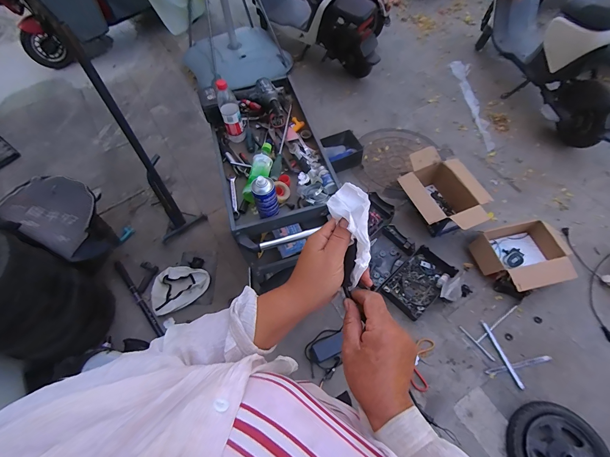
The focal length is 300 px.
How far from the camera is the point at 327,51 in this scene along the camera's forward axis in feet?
8.24

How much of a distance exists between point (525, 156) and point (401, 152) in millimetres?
784

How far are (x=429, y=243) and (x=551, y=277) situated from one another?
560 mm

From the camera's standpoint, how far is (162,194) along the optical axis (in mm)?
1627

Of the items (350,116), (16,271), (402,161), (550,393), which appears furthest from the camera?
(350,116)

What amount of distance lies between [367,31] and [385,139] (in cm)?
76.3

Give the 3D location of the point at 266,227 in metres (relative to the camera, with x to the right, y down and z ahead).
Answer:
(-0.115, -0.004, 0.892)

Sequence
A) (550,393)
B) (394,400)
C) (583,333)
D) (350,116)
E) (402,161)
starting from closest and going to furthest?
(394,400)
(550,393)
(583,333)
(402,161)
(350,116)

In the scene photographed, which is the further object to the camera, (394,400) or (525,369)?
(525,369)

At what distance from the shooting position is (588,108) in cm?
179.3

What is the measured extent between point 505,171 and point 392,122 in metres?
0.82

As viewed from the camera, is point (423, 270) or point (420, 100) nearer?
point (423, 270)

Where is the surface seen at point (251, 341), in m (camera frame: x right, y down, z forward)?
(-0.062, 0.131, 0.345)

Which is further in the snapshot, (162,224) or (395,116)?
(395,116)

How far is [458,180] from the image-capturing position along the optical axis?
165.1cm

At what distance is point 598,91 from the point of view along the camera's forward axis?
174.2 centimetres

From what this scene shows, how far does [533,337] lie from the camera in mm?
1391

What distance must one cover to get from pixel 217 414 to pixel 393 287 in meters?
1.35

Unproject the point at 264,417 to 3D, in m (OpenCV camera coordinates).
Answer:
(-0.033, 0.157, 0.248)

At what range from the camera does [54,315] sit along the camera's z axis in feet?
3.79

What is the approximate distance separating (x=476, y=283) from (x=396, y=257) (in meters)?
0.41

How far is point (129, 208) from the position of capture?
1848 mm

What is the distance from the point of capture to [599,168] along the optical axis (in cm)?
189.0
